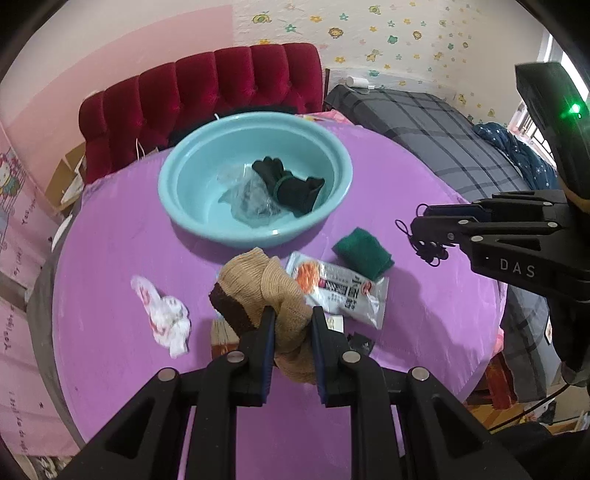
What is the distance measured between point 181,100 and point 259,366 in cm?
110.1

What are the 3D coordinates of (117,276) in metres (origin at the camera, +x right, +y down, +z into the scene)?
(-0.273, 0.033, 0.279)

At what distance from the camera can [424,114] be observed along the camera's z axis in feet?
3.49

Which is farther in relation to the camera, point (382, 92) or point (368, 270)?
point (382, 92)

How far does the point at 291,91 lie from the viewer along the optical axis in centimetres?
90.9

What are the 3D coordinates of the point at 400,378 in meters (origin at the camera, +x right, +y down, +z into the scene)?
(0.040, 0.046, 0.068)

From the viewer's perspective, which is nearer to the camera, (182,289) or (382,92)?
(182,289)

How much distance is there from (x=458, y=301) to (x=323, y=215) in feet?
0.86

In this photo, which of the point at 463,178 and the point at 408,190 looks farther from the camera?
the point at 463,178

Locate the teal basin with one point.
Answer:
[184, 207]

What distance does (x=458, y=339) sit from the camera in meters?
0.26

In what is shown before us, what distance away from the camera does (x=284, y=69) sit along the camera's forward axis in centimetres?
81.9

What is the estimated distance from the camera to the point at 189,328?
9.86 inches

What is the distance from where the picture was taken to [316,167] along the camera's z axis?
1.158ft

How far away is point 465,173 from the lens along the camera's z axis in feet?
2.62

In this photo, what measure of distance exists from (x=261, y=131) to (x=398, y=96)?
4.428 ft

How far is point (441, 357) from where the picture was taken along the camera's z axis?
0.25 m

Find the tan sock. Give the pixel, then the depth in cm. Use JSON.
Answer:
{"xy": [280, 292], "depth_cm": 11.5}

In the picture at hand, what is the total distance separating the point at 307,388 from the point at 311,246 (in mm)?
193
